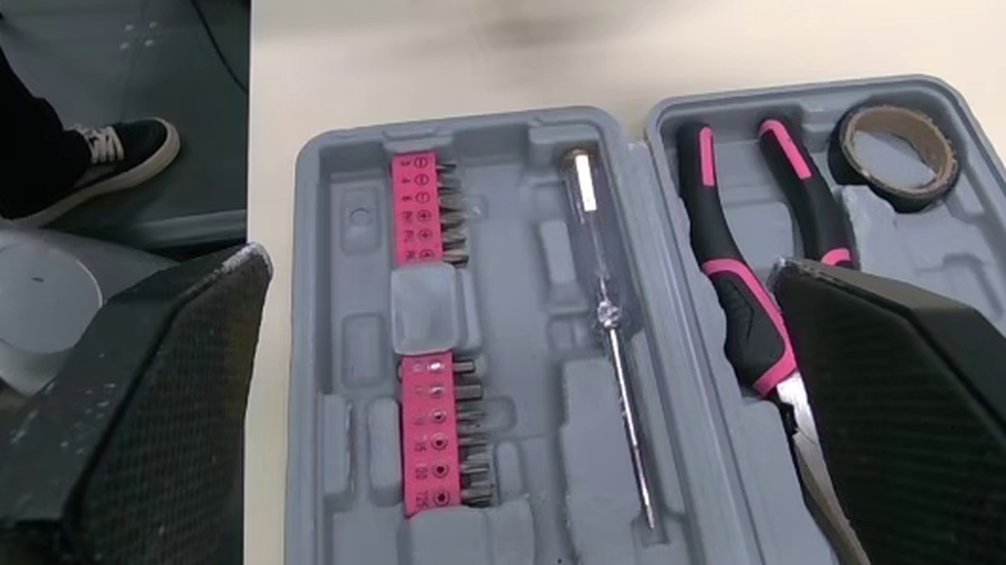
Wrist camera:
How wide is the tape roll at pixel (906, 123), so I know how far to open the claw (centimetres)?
4.3
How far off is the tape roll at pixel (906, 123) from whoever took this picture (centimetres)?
26.9
